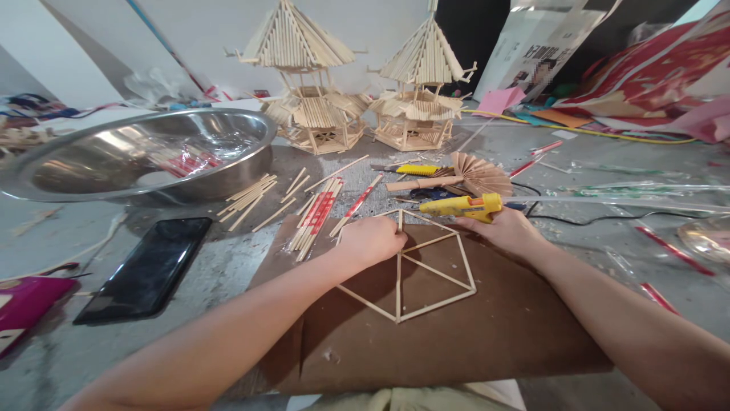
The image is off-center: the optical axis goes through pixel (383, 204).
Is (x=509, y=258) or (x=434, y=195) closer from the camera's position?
(x=509, y=258)

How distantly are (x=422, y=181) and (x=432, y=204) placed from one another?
75mm

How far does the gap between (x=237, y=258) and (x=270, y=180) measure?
200 millimetres

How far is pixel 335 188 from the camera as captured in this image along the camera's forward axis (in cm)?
35.1

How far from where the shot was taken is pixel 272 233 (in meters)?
0.285

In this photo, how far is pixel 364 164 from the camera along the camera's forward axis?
41.4 centimetres

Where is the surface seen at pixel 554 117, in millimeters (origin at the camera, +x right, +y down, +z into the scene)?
(555, -374, 588)

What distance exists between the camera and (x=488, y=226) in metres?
0.230

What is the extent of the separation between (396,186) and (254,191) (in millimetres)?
269

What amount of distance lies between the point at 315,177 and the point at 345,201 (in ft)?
0.352

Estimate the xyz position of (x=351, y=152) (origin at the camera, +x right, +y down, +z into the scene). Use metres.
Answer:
(-0.081, -0.170, 0.448)

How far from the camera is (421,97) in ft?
1.436

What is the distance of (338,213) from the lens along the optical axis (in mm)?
312

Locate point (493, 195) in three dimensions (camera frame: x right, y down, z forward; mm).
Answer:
(130, -13, 214)

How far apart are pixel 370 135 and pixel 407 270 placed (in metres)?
0.454

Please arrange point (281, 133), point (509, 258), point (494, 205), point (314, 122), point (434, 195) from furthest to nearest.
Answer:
point (281, 133) > point (314, 122) > point (434, 195) > point (509, 258) > point (494, 205)

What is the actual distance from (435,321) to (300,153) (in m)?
0.486

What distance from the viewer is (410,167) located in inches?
15.23

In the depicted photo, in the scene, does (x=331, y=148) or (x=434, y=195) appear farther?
(x=331, y=148)

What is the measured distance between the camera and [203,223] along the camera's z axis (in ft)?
0.960

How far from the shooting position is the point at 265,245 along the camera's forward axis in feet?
0.892

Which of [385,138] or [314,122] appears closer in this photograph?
[314,122]

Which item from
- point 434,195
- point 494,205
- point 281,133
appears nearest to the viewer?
point 494,205
